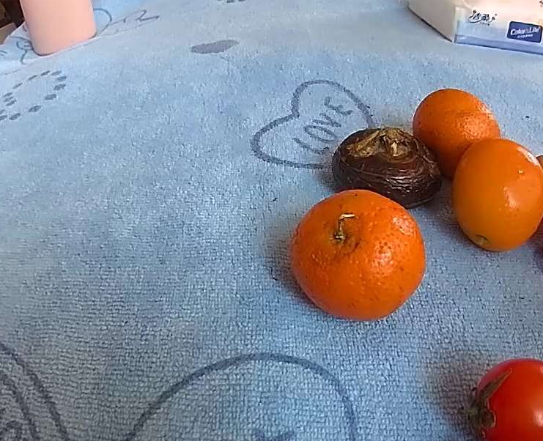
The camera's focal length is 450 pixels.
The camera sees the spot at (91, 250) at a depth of sixteen centimetres.
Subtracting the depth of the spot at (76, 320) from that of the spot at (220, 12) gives twenty-four centimetres.
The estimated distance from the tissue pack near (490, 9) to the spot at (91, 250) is thirty-two centimetres.
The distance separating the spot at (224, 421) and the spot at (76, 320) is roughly six centimetres.
